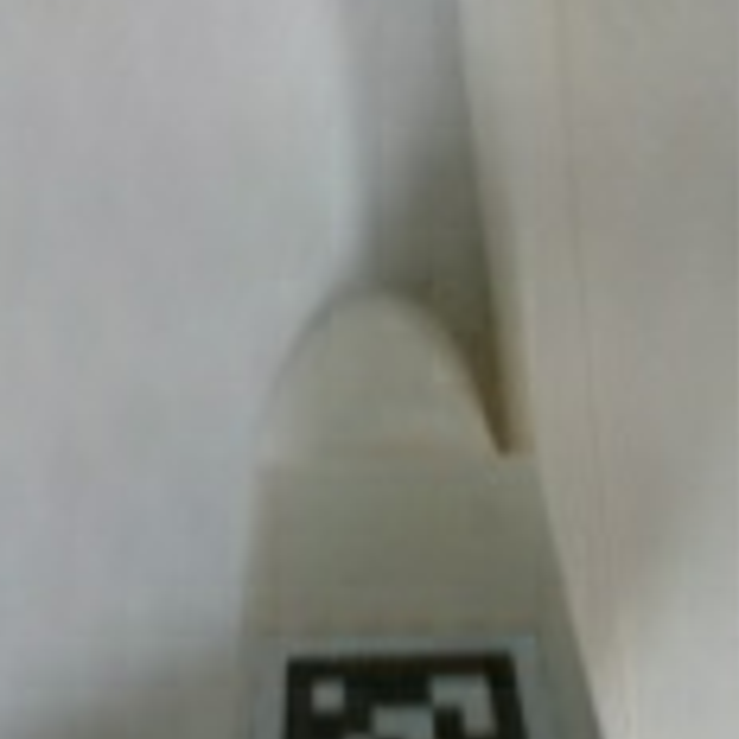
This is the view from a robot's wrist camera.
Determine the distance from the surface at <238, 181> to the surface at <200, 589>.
The distance is about 3 cm.
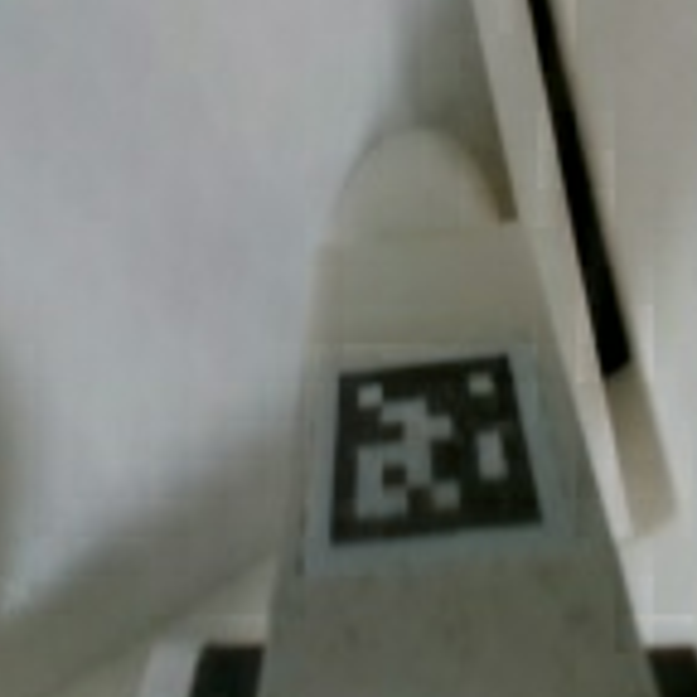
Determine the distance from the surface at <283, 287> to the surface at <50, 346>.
The distance is about 4 cm.
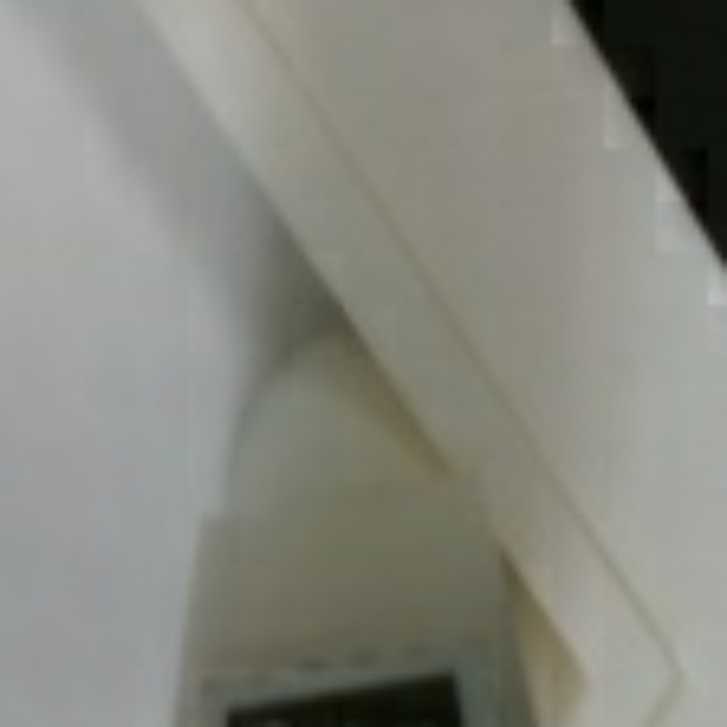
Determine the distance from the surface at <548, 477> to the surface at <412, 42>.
The distance is about 3 cm.
